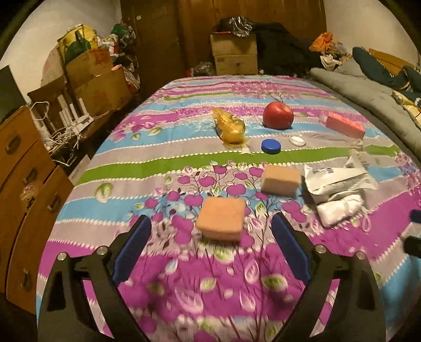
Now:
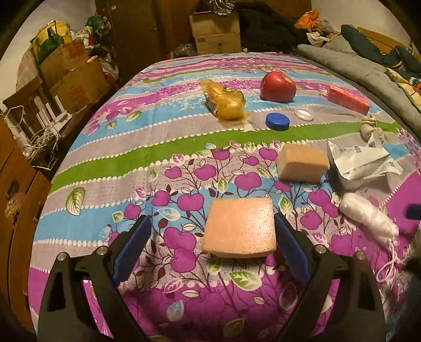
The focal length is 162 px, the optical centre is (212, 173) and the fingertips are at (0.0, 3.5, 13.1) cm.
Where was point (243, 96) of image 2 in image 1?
[244, 125]
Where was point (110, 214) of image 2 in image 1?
[133, 204]
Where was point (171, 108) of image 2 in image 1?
[187, 129]
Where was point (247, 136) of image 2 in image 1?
[242, 157]
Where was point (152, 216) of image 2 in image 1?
[165, 206]
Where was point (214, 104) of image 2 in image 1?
[221, 129]
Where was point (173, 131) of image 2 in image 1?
[186, 148]
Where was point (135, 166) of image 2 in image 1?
[155, 172]
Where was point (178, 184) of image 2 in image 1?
[186, 187]
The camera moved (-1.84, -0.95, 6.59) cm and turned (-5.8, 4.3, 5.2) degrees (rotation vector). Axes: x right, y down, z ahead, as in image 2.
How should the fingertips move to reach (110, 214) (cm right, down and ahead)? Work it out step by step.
In image 1: (133, 204)
Lens distortion: too large to triangulate
Depth by eye ~ 14.7 cm
Right of the camera ~ -11.1 cm
Down from the camera ~ 4.5 cm
Offset = (right, down, depth) - fingertips = (-11.1, 4.5, 14.7) - (0.0, 3.5, 13.1) = (-11.1, 1.0, 1.6) cm
Between the fingers? no
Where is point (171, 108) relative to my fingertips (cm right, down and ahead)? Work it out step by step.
In image 1: (187, 129)
Lens distortion: small
With the camera's turn undone = (187, 129) rotated by (5.8, -4.3, -5.2) degrees = (168, 113)
Shift in y = 113 - 108 = 5 px, too small to triangulate
Depth by eye ~ 29.2 cm
Right of the camera ~ -8.0 cm
Down from the camera ~ -12.7 cm
Offset = (right, down, depth) - fingertips = (-8.0, -12.7, 29.2) - (0.0, 3.5, 13.1) = (-8.0, -16.2, 16.1) cm
Between the fingers? no
